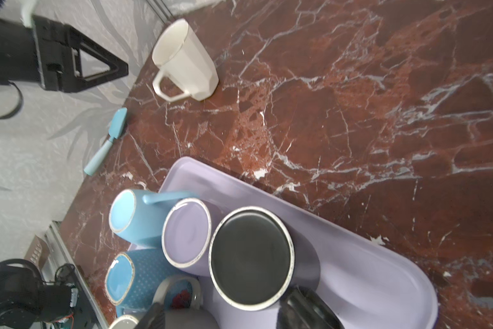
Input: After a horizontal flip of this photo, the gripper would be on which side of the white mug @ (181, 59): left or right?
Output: left
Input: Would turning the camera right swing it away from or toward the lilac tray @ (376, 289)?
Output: toward
